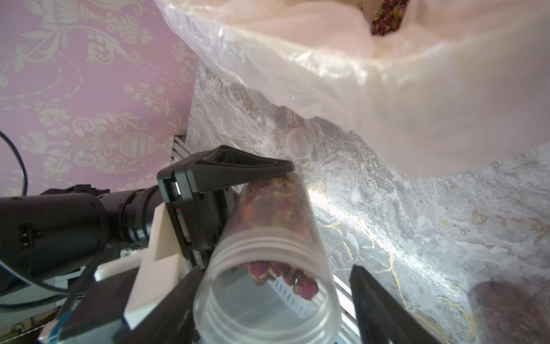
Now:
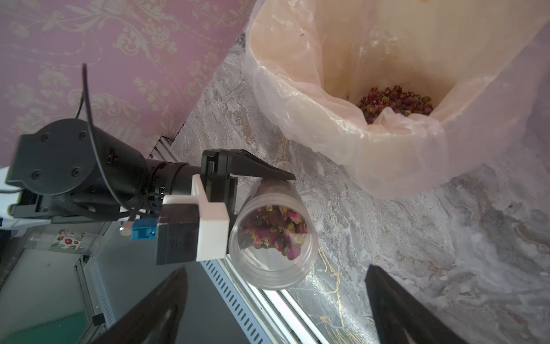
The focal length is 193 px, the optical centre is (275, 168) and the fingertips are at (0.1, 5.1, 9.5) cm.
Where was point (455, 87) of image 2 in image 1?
out of view
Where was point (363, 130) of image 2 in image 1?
[363, 59]
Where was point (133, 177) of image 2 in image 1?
[89, 231]
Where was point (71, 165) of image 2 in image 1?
out of view
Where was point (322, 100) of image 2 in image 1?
[269, 23]
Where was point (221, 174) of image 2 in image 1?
[187, 197]
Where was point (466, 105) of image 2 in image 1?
out of view
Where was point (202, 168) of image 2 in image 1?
[163, 196]
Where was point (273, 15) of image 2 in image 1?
out of view
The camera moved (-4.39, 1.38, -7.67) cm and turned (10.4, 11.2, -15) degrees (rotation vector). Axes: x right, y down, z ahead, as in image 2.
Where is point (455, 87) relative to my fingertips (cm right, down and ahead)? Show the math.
In image 1: out of view, so can't triangulate
Depth by eye: about 12.7 cm
Right of the camera: about 11.9 cm
Down from the camera: about -5.0 cm
From the fingertips = (right, down, depth) - fingertips = (11.9, -5.0, 12.7) - (0.1, 5.1, 9.5) = (11.8, -10.1, 3.2) cm
Would the fingertips close on that exact spot? no
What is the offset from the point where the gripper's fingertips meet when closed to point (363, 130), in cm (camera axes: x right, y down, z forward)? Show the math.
In image 1: (363, 59)
Lens distortion: small
With the camera's turn undone = (363, 59) rotated by (-10.4, -11.2, 15) degrees = (334, 125)
Parallax in x = 334 - 363 = -29 px
Pixels from centre = 334 - 275 = 59 px
Depth = (focal length * move right - pixels from centre * move ahead) / parallax = (193 * (-4.39) - 59 * (-7.67)) / (-29) = (-847.27 - (-452.53)) / (-29) = -394.74 / (-29) = 13.6 cm
Right of the camera: about 6.2 cm
Down from the camera: about -2.5 cm
From the fingertips = (right, down, depth) - fingertips = (6.2, -2.5, 13.6) - (0.1, 5.1, 9.5) = (6.1, -7.6, 4.1) cm
Would the fingertips close on that exact spot? no
